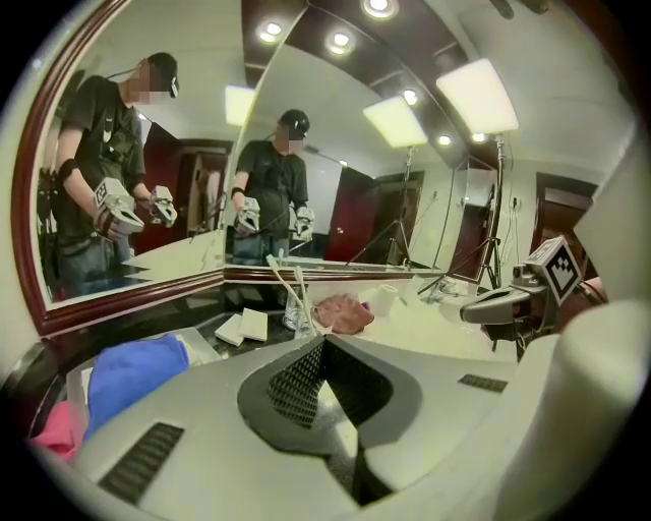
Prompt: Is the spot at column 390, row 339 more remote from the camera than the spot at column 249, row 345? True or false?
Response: true

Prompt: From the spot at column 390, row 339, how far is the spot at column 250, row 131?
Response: 206.2 cm

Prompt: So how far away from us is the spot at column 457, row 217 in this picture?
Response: 122.2 cm

